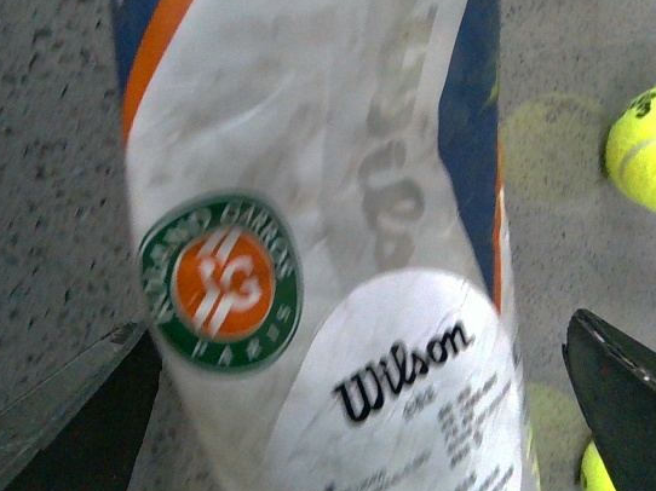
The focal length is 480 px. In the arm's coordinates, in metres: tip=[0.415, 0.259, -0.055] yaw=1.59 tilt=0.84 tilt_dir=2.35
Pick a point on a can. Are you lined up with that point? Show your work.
Can: at (329, 220)
Going straight down, the gripper lands at: (355, 320)
Gap right in the picture: about -0.019 m
Gap up in the picture: about 0.020 m
Picture right, in the arm's axes = (cos(yaw), sin(yaw)) = (cos(1.59), sin(1.59)) = (-0.019, 1.000)
Picture up, in the arm's axes = (-sin(yaw), cos(yaw)) = (-1.000, -0.019)
Move = gap right * picture right + gap up * picture up = -0.019 * (-0.019, 1.000) + 0.020 * (-1.000, -0.019) = (-0.020, -0.019) m
New position = tip + move = (0.415, 0.259) + (-0.020, -0.019) = (0.395, 0.240) m
Length of the move = sqrt((-0.020)^2 + (-0.019)^2) = 0.028 m
Lined up (within 0.02 m)? 0.028 >= 0.02, so no
